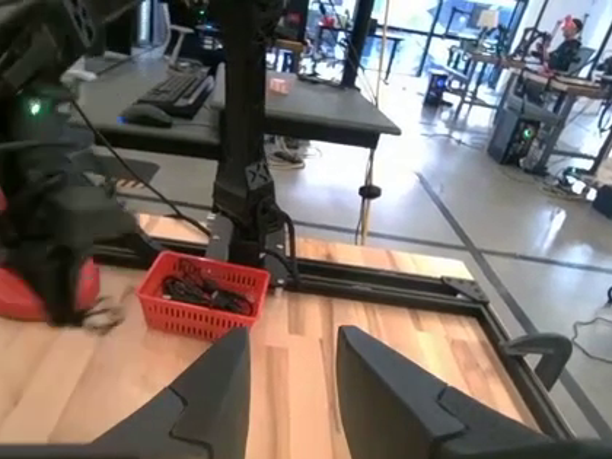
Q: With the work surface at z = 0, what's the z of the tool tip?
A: About 13 inches.
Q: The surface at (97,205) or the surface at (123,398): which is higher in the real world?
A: The surface at (97,205).
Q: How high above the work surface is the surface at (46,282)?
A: About 5 inches.
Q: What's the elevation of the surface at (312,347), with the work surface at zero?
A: About 0 inches.
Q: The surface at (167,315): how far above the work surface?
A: About 1 inch.
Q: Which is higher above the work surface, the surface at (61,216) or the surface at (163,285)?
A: The surface at (61,216).
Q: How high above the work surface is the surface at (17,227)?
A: About 7 inches.
